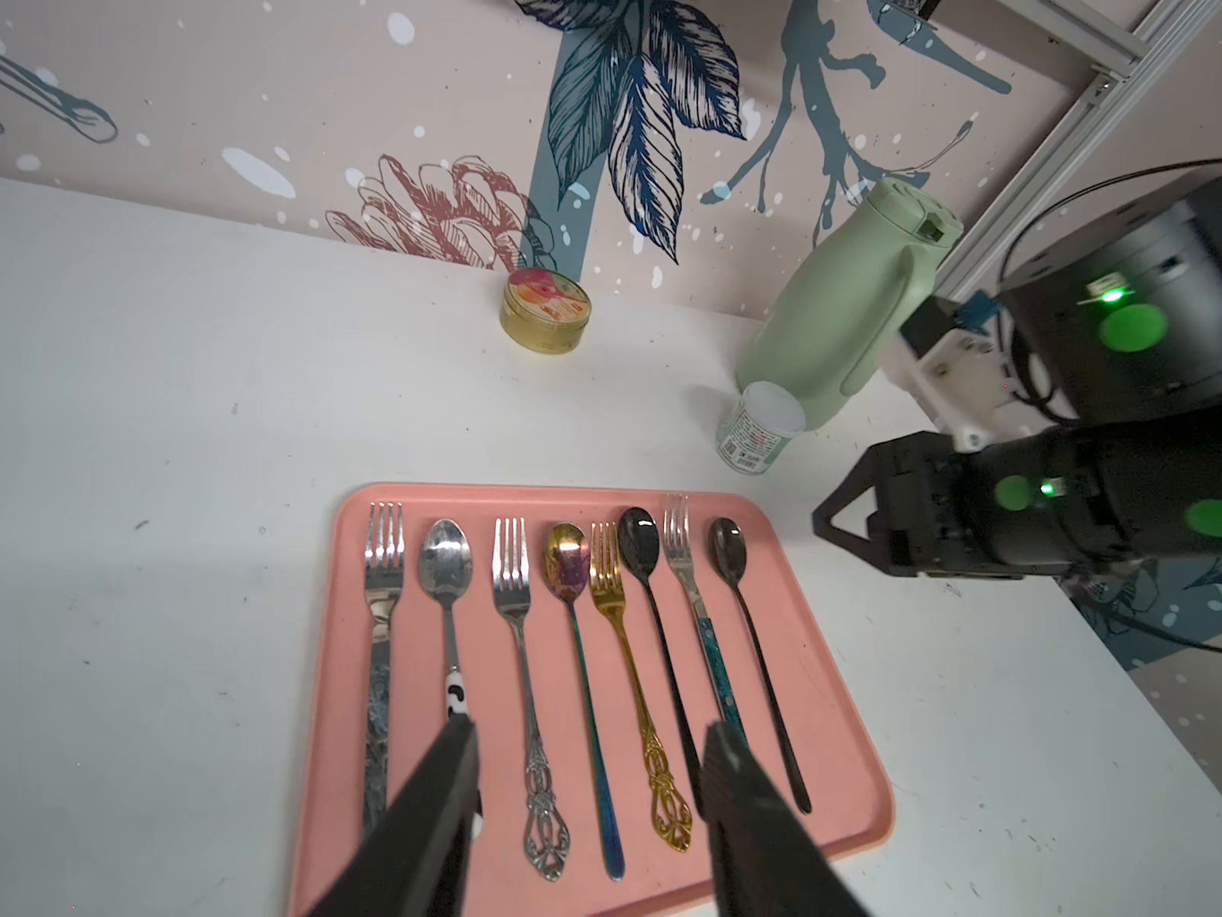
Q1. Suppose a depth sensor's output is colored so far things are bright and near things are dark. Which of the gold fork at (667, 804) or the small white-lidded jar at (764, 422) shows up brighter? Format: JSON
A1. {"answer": "the small white-lidded jar"}

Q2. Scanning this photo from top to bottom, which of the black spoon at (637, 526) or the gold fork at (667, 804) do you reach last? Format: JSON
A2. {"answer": "the gold fork"}

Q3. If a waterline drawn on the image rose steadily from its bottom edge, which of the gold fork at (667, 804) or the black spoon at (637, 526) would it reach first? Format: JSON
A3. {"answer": "the gold fork"}

